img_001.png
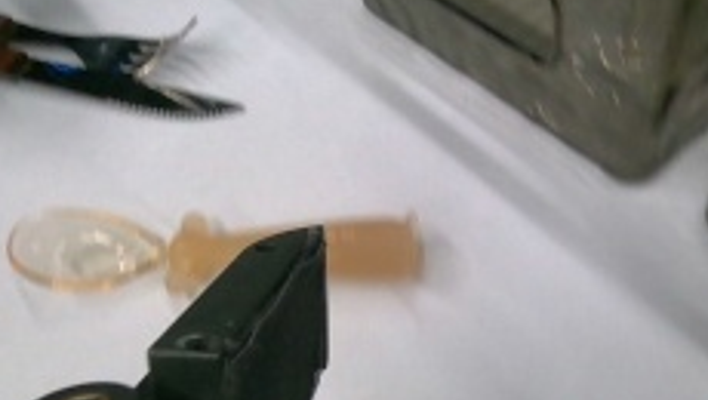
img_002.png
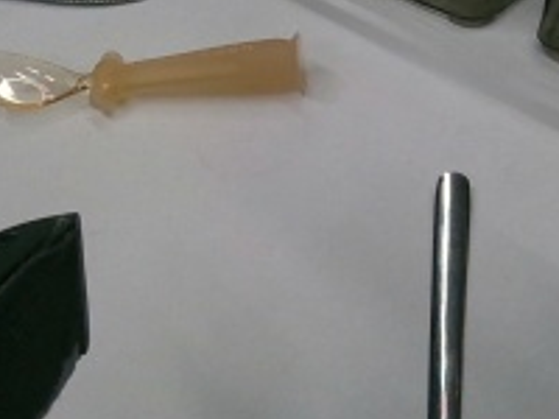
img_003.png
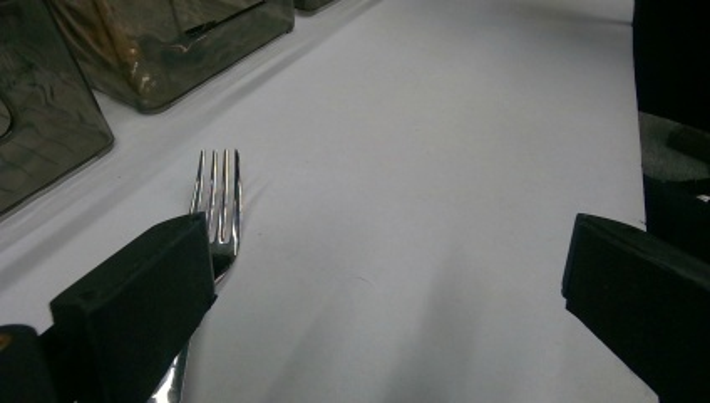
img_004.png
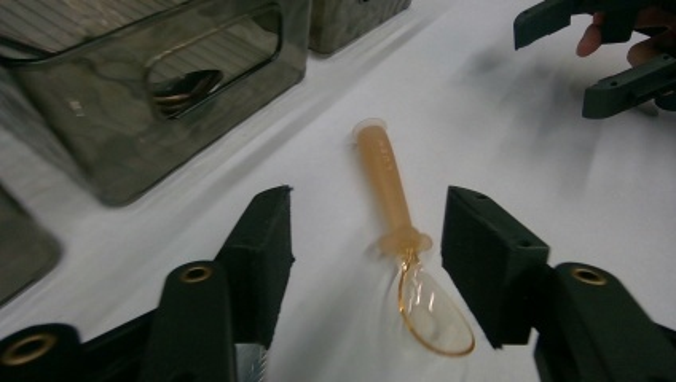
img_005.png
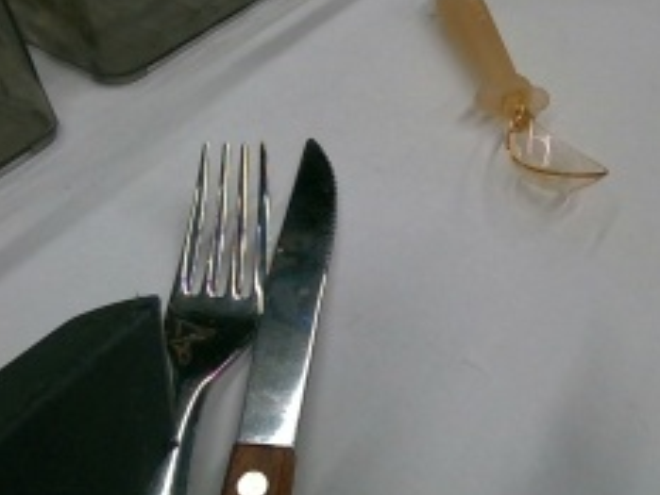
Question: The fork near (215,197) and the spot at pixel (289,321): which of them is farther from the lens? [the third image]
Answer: fork near (215,197)

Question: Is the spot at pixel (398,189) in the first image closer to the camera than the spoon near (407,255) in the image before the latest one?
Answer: no

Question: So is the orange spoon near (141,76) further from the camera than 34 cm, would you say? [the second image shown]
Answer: no

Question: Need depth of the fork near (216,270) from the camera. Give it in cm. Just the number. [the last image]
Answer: 16.7

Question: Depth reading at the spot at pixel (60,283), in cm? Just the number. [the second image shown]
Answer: 7.8

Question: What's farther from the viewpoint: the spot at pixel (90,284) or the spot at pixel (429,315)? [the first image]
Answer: spot at pixel (90,284)

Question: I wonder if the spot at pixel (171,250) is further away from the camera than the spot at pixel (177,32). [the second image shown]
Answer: no

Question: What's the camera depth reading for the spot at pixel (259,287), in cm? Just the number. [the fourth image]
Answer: 7.2

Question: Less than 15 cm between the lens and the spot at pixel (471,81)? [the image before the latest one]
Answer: no

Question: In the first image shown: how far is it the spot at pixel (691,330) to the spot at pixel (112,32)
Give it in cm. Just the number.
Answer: 27.1

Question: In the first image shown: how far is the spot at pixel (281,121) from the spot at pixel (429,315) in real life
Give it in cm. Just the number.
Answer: 10.2

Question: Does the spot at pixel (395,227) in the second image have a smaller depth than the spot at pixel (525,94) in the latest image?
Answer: yes

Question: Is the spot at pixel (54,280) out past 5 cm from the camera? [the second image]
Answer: yes

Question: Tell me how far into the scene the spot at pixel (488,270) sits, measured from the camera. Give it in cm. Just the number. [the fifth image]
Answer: 16.9

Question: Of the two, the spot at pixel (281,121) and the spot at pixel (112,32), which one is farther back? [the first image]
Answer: spot at pixel (112,32)

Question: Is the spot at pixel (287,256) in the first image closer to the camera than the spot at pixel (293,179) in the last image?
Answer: yes

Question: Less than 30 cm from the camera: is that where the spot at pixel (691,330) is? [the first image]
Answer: yes

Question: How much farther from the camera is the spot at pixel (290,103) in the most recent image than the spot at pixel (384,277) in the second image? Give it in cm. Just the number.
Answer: 5.5

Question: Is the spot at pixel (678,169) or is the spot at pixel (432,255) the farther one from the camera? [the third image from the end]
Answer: spot at pixel (678,169)

